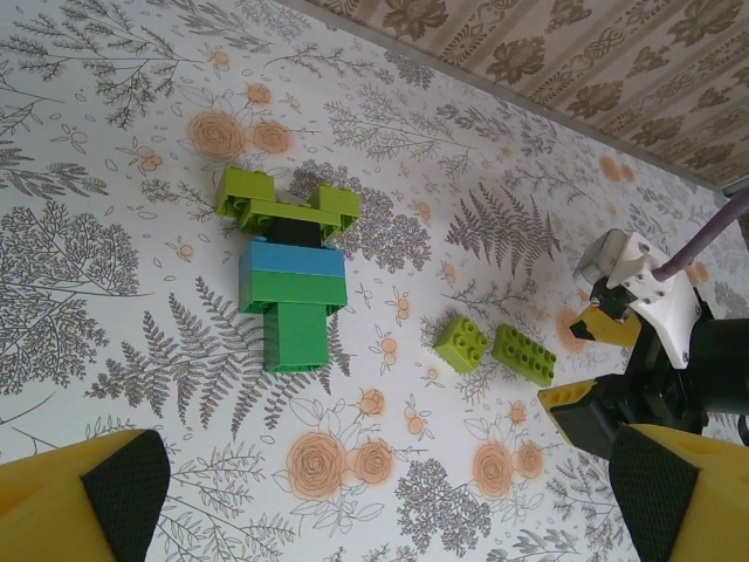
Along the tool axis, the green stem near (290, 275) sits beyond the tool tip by nineteen centimetres.
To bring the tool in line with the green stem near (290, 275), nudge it left.
